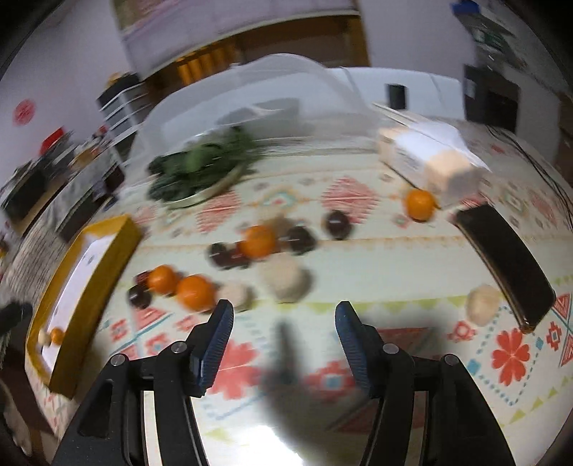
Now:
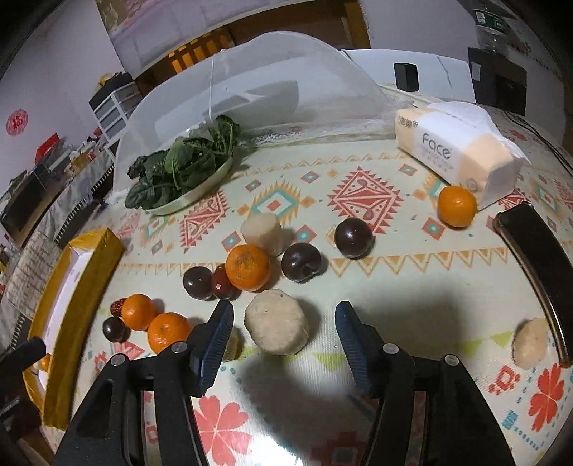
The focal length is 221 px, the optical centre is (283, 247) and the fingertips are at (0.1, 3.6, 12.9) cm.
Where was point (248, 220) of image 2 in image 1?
[257, 212]
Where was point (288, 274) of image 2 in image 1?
[288, 250]
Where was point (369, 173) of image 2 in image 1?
[353, 180]
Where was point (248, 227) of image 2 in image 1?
[258, 217]
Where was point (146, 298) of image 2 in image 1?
[172, 267]
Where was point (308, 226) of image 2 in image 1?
[305, 217]
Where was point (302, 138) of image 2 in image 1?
[301, 150]
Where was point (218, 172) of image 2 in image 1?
[230, 174]
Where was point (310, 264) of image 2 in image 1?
[306, 241]
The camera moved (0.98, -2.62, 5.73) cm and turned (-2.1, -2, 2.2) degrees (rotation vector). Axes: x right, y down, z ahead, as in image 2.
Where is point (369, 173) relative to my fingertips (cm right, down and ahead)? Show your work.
Match in image 1: (353, 180)
Lens distortion: small
With the camera's turn undone = (353, 180) rotated by (2.1, 2, -2.2) degrees = (360, 167)
Shift in x = 360 − 369 = -9 px, too small to triangulate
Depth by eye ≈ 21.8 cm
Right of the camera ≈ 9.5 cm
Down from the camera ≈ -8.1 cm
Offset = (right, down, depth) − fingertips = (9.5, -8.1, 21.8) − (0.1, 3.6, 12.9) = (9.4, -11.7, 8.9) cm
Between the fingers? no
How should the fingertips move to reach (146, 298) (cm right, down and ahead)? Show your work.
Match in image 1: (172, 267)
Lens distortion: too large to triangulate
Depth by eye ≈ 16.7 cm
Right of the camera ≈ -12.3 cm
Down from the camera ≈ 4.6 cm
Offset = (right, down, depth) − fingertips = (-12.3, 4.6, 16.7) − (0.1, 3.6, 12.9) = (-12.4, 1.0, 3.8) cm
Between the fingers? no
